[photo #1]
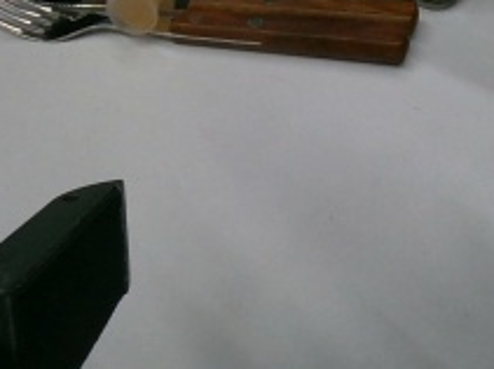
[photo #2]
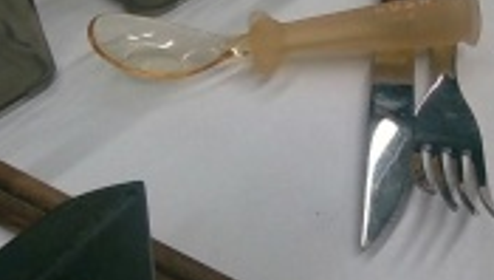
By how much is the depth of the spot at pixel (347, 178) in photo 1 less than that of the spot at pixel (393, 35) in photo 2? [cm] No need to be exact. 4
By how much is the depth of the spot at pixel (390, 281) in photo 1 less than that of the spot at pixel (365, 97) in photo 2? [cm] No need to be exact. 7
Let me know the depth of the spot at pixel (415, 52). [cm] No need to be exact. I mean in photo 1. 20
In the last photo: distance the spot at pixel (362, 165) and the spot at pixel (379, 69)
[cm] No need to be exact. 4
